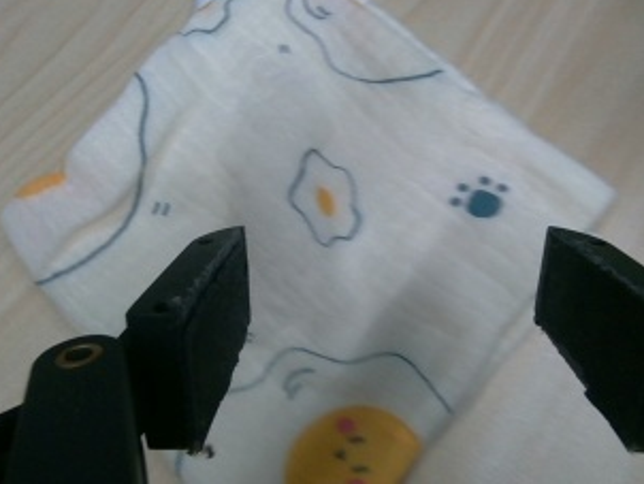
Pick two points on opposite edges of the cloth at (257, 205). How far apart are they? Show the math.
Actual span ≈ 16.7 cm
Edges: (126, 85), (471, 400)
Span in the image = √((471 - 126)² + (400 - 85)²) = 467 px
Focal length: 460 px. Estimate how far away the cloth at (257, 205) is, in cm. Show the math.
Distance from the camera = focal length · actual span / span in the image = 460 · 16.7 / 467 = 16.4 cm
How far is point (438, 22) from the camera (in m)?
0.188
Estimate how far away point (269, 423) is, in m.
0.137
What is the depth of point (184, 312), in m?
0.068
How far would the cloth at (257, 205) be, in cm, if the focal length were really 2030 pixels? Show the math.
Distance from the camera = focal length · actual span / span in the image = 2030 · 16.7 / 467 = 72.6 cm
